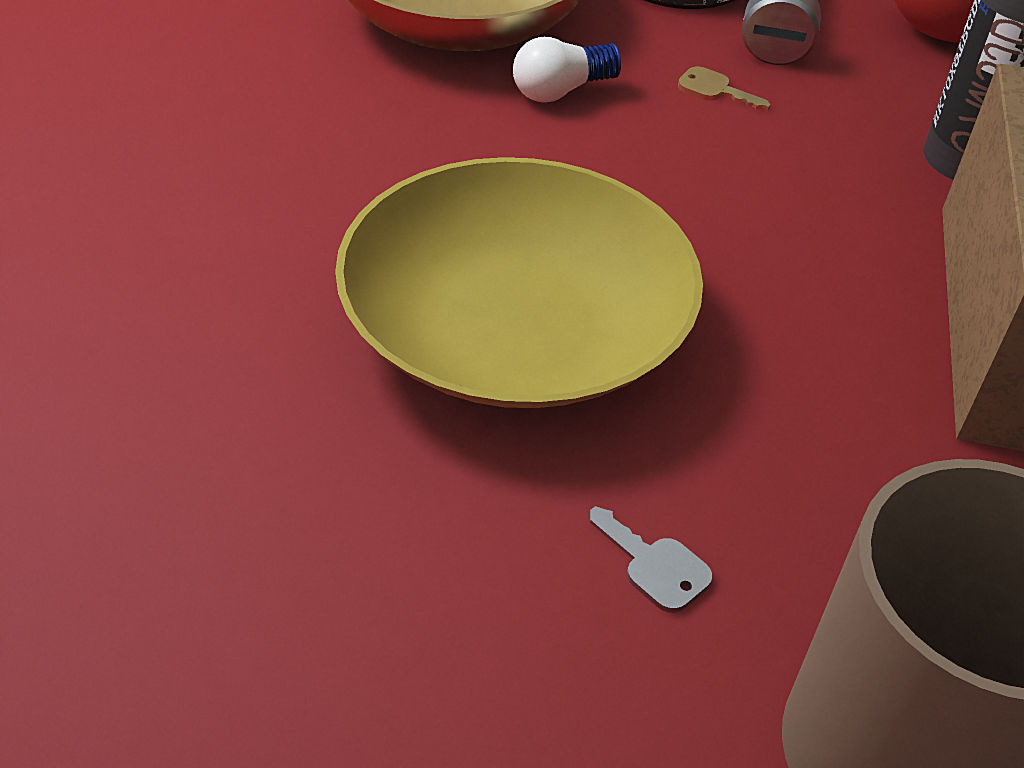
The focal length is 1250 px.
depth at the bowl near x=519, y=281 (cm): 51
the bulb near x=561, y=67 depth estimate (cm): 59
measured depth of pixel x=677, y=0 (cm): 67
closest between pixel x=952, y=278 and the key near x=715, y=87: pixel x=952, y=278
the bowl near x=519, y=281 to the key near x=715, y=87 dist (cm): 18
